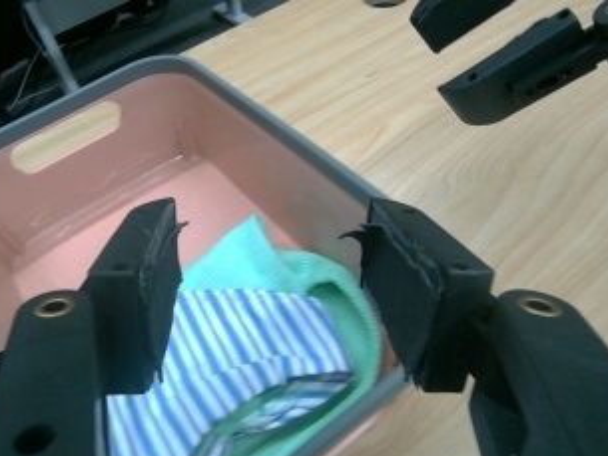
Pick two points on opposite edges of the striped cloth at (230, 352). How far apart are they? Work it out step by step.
Real size ≈ 8.0 cm
Opposite edges: (230, 291), (230, 447)
Size in the image = 447 − 291 = 156 px
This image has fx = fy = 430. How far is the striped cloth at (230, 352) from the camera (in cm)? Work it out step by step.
Distance = focal length × real size ÷ size in the image = 430 × 8.0 ÷ 156 = 22.1 cm
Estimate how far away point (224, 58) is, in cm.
46.0
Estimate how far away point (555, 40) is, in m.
0.129
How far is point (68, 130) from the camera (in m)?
0.313
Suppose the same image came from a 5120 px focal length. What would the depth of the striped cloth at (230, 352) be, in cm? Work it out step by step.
Distance = focal length × real size ÷ size in the image = 5120 × 8.0 ÷ 156 = 262.6 cm
